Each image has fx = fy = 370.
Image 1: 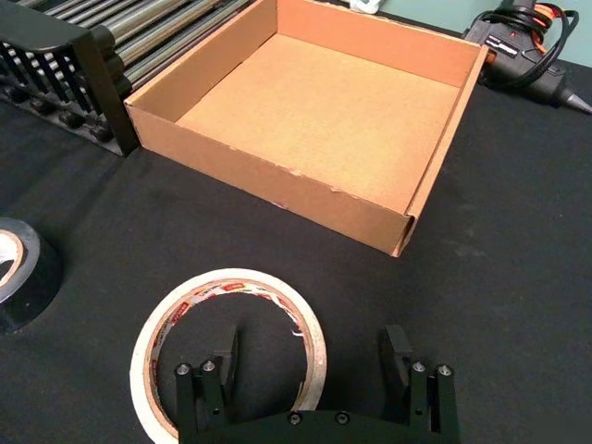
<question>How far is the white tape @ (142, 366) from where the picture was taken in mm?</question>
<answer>170 mm</answer>
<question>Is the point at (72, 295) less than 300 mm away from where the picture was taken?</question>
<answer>Yes</answer>
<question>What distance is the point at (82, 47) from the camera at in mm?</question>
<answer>198 mm</answer>
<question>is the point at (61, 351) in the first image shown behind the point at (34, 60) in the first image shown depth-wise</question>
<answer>No</answer>
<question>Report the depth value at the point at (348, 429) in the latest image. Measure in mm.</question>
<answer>115 mm</answer>
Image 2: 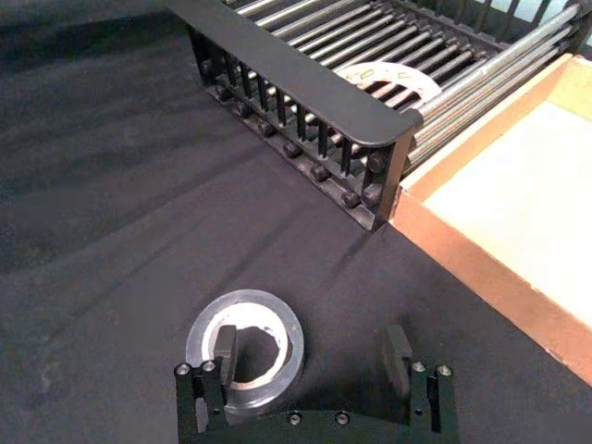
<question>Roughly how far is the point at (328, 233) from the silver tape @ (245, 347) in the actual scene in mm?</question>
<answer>90 mm</answer>
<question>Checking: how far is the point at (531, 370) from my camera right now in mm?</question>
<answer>189 mm</answer>
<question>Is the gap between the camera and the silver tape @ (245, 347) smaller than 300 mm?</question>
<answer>Yes</answer>
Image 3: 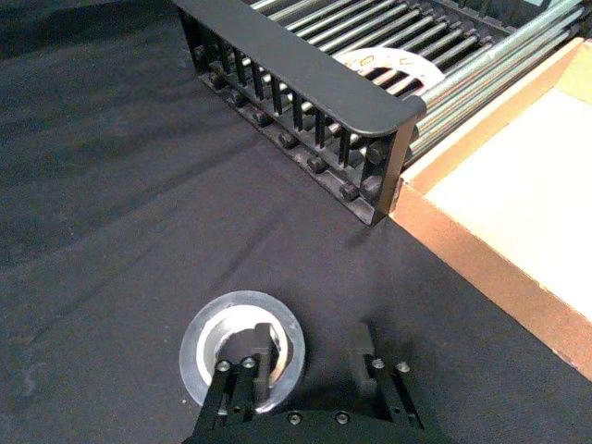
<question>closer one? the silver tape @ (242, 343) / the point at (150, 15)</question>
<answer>The silver tape @ (242, 343)</answer>
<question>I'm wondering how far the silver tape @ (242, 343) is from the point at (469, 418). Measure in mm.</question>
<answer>116 mm</answer>
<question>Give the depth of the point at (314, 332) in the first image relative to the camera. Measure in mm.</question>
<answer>183 mm</answer>
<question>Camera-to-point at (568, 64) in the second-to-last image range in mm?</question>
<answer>282 mm</answer>
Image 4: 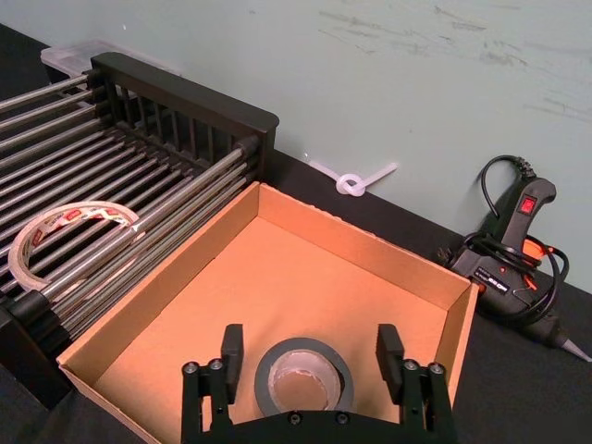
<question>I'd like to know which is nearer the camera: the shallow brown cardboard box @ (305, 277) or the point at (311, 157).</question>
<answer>The shallow brown cardboard box @ (305, 277)</answer>
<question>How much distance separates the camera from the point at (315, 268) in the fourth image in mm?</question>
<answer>311 mm</answer>
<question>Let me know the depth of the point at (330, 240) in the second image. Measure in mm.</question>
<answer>242 mm</answer>
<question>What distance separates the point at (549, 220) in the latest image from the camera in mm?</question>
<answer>306 mm</answer>
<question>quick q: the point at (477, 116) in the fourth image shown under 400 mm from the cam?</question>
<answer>Yes</answer>
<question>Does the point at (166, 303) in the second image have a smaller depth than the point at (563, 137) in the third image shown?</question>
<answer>Yes</answer>
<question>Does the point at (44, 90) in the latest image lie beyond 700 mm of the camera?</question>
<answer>No</answer>
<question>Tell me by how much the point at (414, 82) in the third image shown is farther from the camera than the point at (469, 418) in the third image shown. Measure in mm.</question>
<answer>120 mm</answer>
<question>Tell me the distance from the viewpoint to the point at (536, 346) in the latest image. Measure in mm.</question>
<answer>281 mm</answer>
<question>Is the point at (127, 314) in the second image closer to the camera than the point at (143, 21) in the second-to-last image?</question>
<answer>Yes</answer>
